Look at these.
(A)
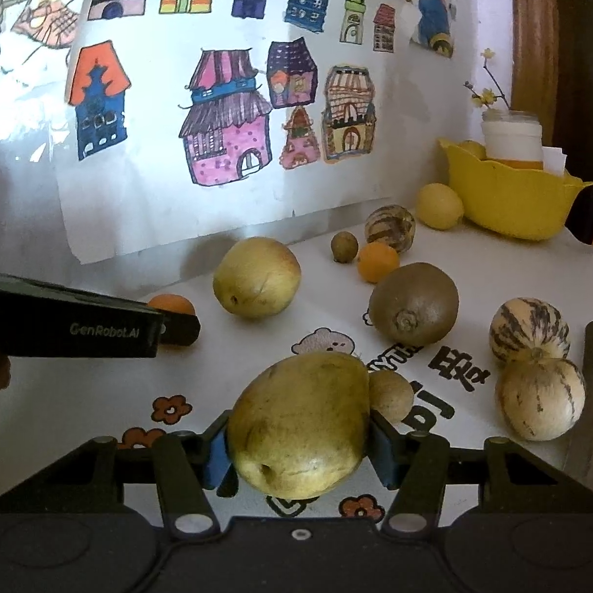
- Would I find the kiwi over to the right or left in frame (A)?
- right
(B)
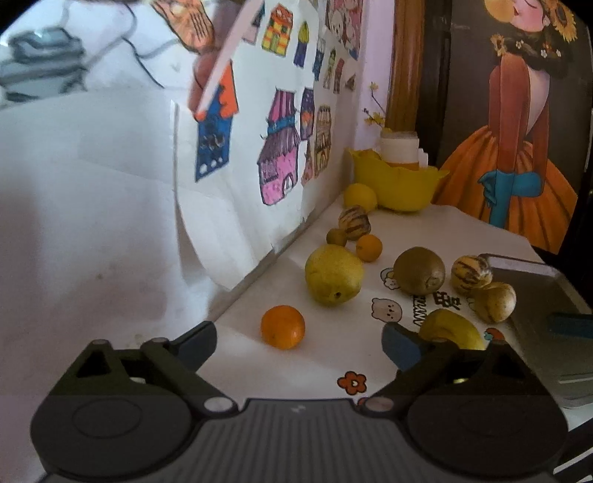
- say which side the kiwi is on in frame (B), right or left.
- right
